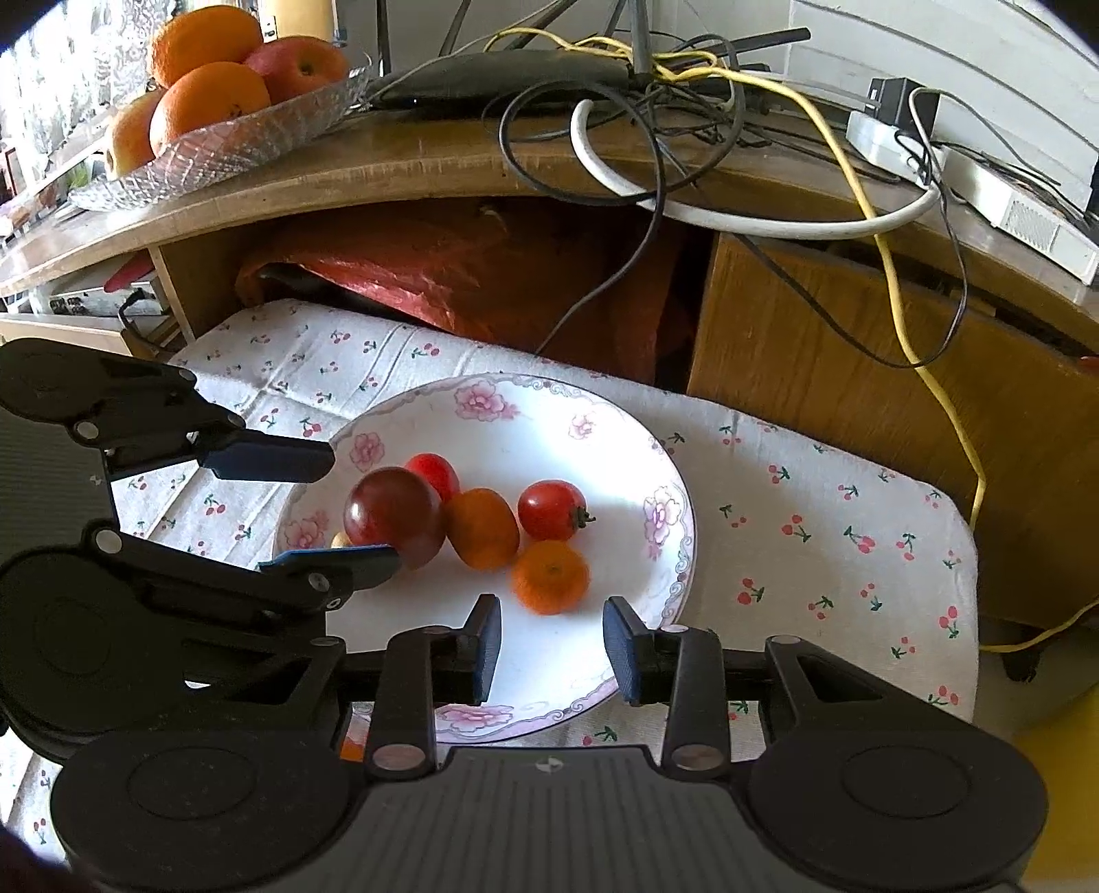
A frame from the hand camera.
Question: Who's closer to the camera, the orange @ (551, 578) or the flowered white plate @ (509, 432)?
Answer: The orange

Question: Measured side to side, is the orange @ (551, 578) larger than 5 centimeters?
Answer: No

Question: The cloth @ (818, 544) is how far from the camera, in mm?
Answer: 225 millimeters

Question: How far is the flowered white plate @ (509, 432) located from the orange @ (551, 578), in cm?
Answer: 9.7 centimeters

